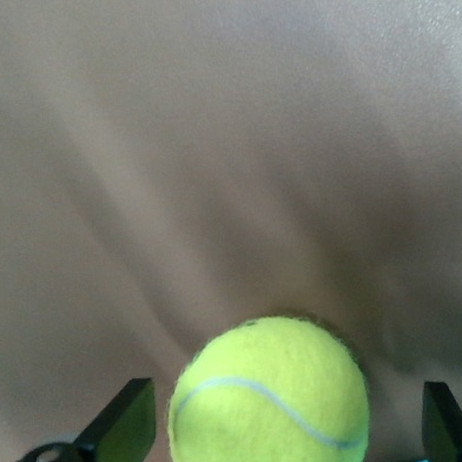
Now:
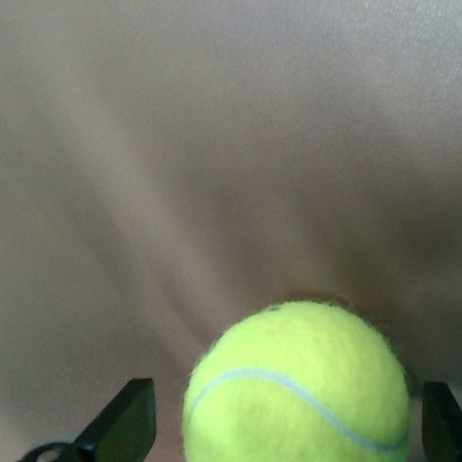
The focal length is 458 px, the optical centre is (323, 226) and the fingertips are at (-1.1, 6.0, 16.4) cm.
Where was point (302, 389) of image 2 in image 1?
[273, 395]
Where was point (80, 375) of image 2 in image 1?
[71, 381]
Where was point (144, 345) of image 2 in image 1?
[131, 354]
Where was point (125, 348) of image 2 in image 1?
[114, 356]
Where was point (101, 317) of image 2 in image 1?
[92, 326]
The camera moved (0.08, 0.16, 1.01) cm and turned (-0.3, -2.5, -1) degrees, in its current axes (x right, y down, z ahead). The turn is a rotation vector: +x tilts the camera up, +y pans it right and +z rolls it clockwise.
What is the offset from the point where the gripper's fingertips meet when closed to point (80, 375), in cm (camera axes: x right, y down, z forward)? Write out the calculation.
In image 1: (71, 381)
Lens distortion: small
Corrected for the turn = (71, 381) rotated by (0.3, 2.5, 1) degrees = (94, 371)
Disparity in x = 94 - 80 = 14 px
Pixels from centre = 94 - 323 = -229 px
Depth = (focal length * move right - pixels from centre * move ahead) / disparity = (458 * 0.08 - (-229) * 1.01) / 14 = (36.64 - (-231.29)) / 14 = 267.93 / 14 = 19.1 cm
Right of the camera ≈ -10.3 cm
Down from the camera ≈ 6.3 cm
Offset = (right, down, depth) - fingertips = (-10.3, 6.3, 19.1) - (-1.1, 6.0, 16.4) = (-9.2, 0.3, 2.7) cm
Between the fingers? no
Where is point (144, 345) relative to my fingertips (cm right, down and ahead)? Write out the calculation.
In image 1: (131, 354)
Lens distortion: small
Corrected for the turn = (131, 354) rotated by (0.3, 2.5, 1) degrees = (152, 346)
Disparity in x = 152 - 144 = 8 px, too small to triangulate
Depth ≈ 18.1 cm
Right of the camera = (x - centre x) * depth / focal length = (144 - 323) * 18.1 / 458 = -7.1 cm
Down from the camera = (y - centre y) * depth / focal length = (345 - 226) * 18.1 / 458 = 4.7 cm
Offset = (right, down, depth) - fingertips = (-7.1, 4.7, 18.1) - (-1.1, 6.0, 16.4) = (-6.0, -1.3, 1.7) cm
Between the fingers? no
